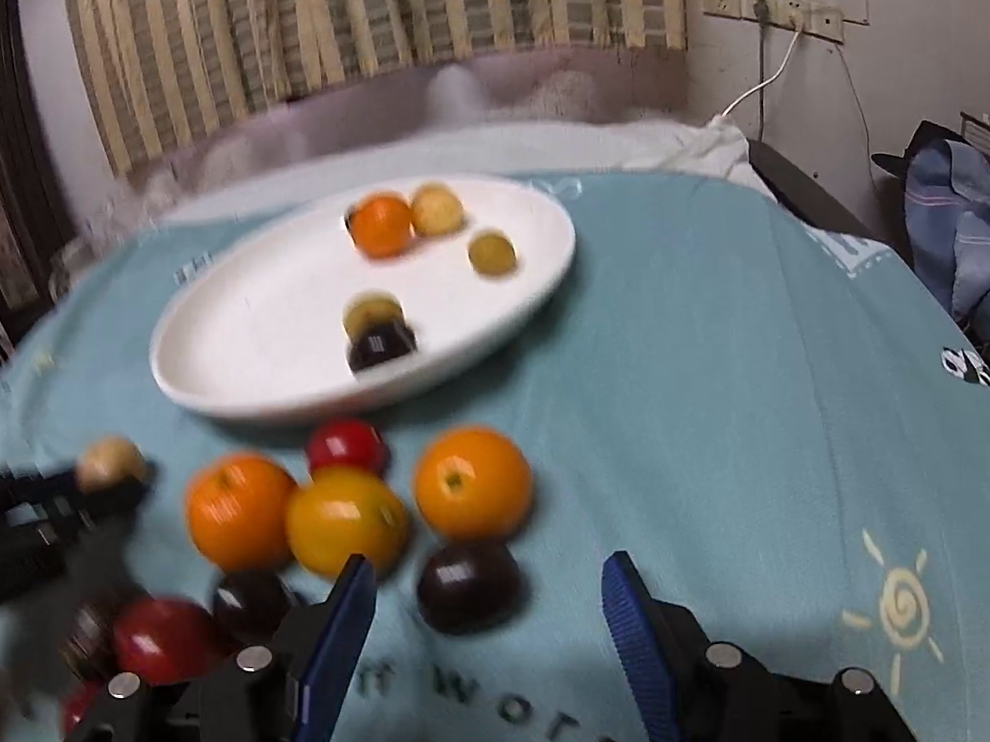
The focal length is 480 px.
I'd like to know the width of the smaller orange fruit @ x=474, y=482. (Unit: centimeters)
The smaller orange fruit @ x=474, y=482: about 3.6 cm.
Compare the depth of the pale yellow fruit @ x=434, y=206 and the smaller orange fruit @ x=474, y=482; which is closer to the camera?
I'd say the smaller orange fruit.
